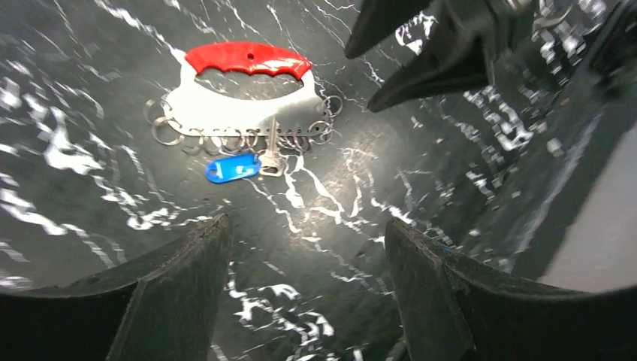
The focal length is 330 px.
Coming at the red grip from the side nearest the gripper: is that from the left or right in the image? Answer: Right
Measuring in pixels up from the bottom edge of the photo, is the tiny blue-headed key near [233, 168] at a greater height than the red grip? Answer: No
